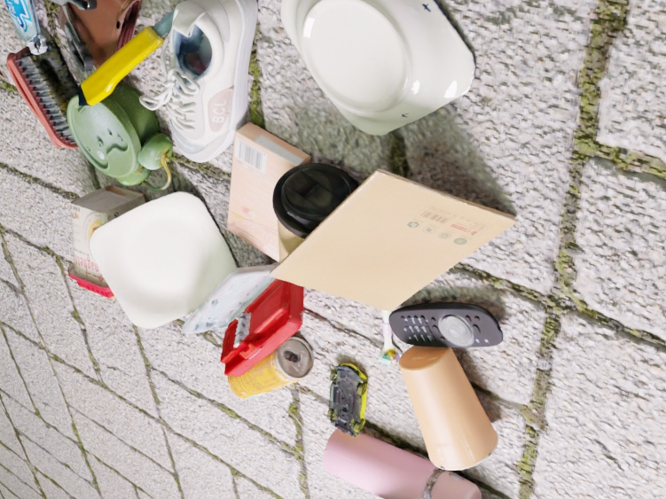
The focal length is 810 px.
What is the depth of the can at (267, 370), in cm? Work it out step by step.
Opposite edges: (234, 394), (311, 346)
True size parallel to the image plane ≈ 12.0 cm
Size in pixels = √((311 − 234)² + (394 − 346)²) = 91 px
Distance = focal length × true size / size in pixels = 810 × 12.0 / 91 = 106.8 cm
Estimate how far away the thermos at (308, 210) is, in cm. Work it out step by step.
Opposite edges: (279, 260), (358, 182)
True size parallel to the image plane ≈ 11.5 cm
Size in pixels = √((358 − 279)² + (260 − 182)²) = 111 px
Distance = focal length × true size / size in pixels = 810 × 11.5 / 111 = 83.9 cm
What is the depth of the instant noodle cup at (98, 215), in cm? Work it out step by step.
Opposite edges: (114, 185), (80, 286)
True size parallel to the image plane ≈ 14.6 cm
Size in pixels = √((114 − 80)² + (286 − 185)²) = 107 px
Distance = focal length × true size / size in pixels = 810 × 14.6 / 107 = 110.5 cm
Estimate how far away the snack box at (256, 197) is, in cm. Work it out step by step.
Opposite edges: (273, 134), (254, 247)
True size parallel to the image plane ≈ 12.9 cm
Size in pixels = √((273 − 254)² + (247 − 134)²) = 115 px
Distance = focal length × true size / size in pixels = 810 × 12.9 / 115 = 90.9 cm
